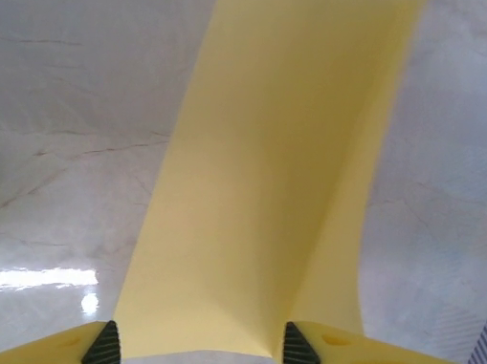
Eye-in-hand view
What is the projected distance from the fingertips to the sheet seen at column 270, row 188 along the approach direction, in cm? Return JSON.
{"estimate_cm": 9.4}
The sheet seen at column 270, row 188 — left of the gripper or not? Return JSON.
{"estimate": false}
